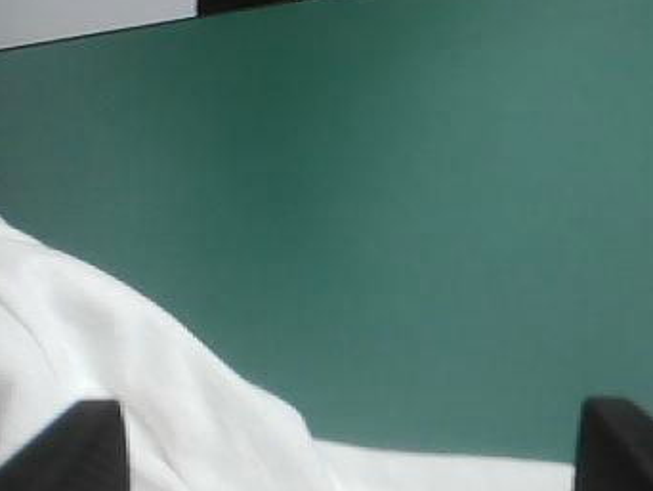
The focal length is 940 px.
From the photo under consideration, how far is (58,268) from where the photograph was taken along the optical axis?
16.10 inches

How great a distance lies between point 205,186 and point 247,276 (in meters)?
0.057

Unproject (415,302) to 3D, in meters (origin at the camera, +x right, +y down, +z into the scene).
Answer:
(0.042, 0.027, 0.441)

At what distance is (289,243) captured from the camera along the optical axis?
454 mm

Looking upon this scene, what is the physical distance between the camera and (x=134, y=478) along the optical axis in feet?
1.228

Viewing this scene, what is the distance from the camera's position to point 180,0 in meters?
1.779

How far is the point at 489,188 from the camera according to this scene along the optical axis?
48.5cm

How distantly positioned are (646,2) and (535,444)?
31.5cm

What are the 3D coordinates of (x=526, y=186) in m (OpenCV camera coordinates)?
(0.104, -0.031, 0.488)

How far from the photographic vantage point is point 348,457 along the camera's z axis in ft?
1.279

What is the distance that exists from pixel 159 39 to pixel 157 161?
0.087m

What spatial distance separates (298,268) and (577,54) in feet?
0.746

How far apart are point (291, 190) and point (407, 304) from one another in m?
0.085

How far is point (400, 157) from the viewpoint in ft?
1.613

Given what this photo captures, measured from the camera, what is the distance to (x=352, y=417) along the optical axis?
0.406 metres

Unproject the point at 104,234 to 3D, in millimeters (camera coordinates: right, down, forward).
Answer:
(-104, -6, 448)

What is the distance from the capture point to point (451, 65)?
534mm

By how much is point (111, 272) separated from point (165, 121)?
0.095 m
